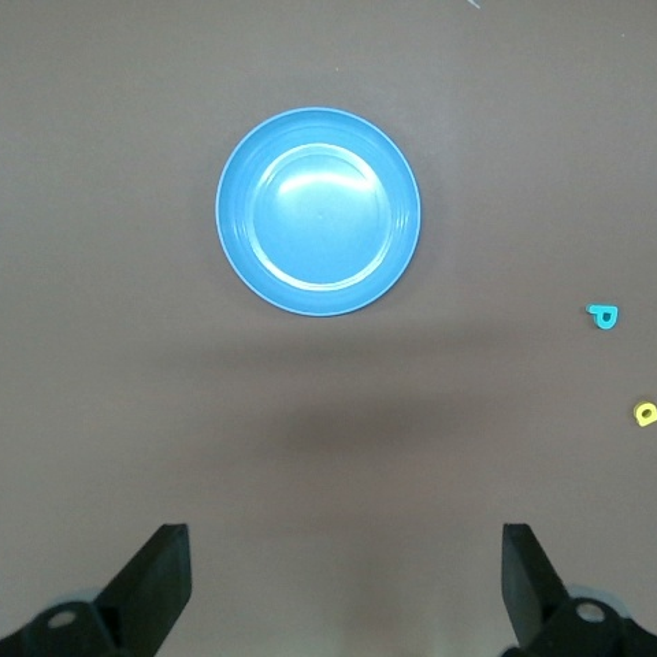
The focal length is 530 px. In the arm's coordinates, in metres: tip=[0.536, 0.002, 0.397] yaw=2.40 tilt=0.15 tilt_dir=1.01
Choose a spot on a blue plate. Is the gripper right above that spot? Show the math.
Blue plate: at (316, 201)
Spot straight below the gripper: (359, 310)
Offset right in the image ~ -0.039 m
Offset up in the image ~ 0.106 m
Image right, in the arm's axes = (cos(yaw), sin(yaw)) = (cos(2.40), sin(2.40)) = (-0.737, 0.675)
Image up, in the arm's axes = (-sin(yaw), cos(yaw)) = (-0.675, -0.737)
Move = offset right * image right + offset up * image up = -0.039 * (-0.737, 0.675) + 0.106 * (-0.675, -0.737) = (-0.043, -0.104) m
New position = tip + move = (0.536, 0.002) + (-0.043, -0.104) = (0.493, -0.102) m
Distance to move = sqrt((-0.043)**2 + (-0.104)**2) = 0.113 m
Lined up (within 0.02 m)? 0.113 >= 0.02, so no
